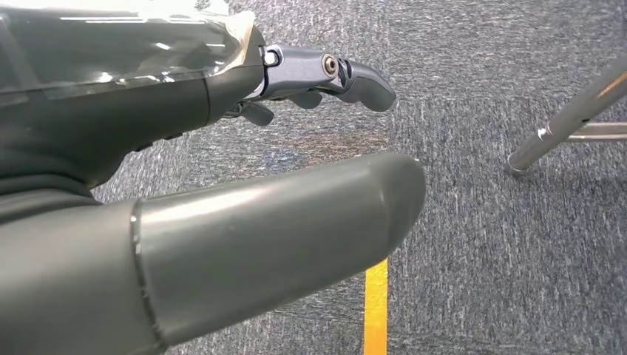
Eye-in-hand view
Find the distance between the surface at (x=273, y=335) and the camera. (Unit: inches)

Looks like 19.0 inches.

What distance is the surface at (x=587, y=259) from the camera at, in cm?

46.5 centimeters from the camera.

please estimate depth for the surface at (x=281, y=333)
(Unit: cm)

I'd say 48.2 centimeters.

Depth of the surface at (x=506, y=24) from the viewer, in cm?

56.9 centimeters.

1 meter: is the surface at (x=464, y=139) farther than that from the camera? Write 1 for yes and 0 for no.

0

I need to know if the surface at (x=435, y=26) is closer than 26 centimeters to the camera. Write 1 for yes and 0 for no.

0

